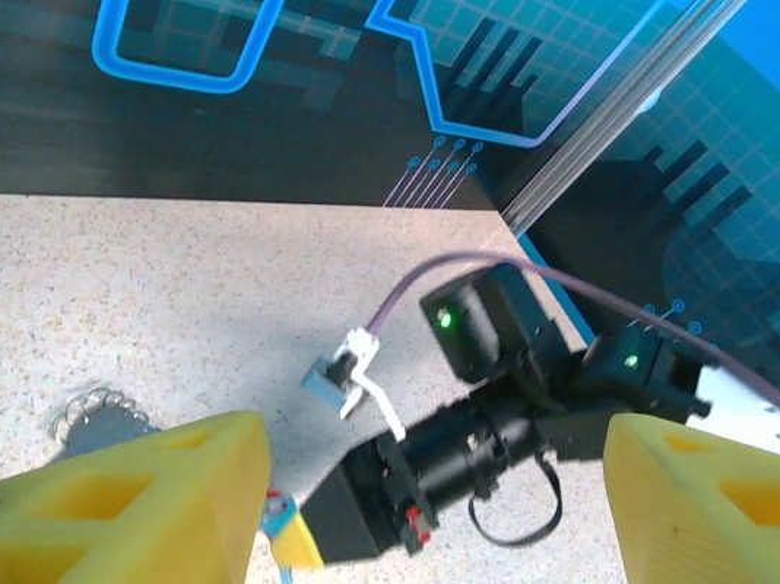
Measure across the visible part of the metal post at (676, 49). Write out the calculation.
True span ≈ 5.0 cm
Opposite edges: (662, 36), (688, 61)
Span in the image = √((688 − 662)² + (61 − 36)²) = 36 px
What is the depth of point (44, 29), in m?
0.413
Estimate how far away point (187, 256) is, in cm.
56.2
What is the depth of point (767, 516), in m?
0.071
